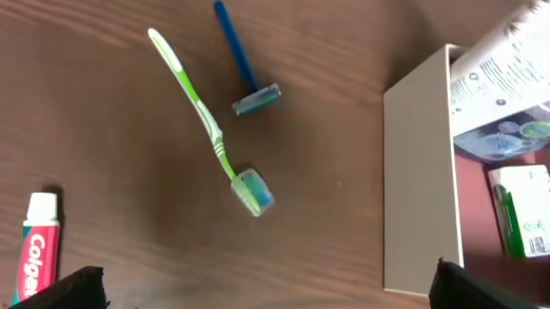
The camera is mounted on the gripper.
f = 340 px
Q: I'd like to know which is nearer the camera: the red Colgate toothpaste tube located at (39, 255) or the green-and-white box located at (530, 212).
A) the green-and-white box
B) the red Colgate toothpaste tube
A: B
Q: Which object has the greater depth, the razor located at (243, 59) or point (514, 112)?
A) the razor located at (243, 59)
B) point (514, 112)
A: A
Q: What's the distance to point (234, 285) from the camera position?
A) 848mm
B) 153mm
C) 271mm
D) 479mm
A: C
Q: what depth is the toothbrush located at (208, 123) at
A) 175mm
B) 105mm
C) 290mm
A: C
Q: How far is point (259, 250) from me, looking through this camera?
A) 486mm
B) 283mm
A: B
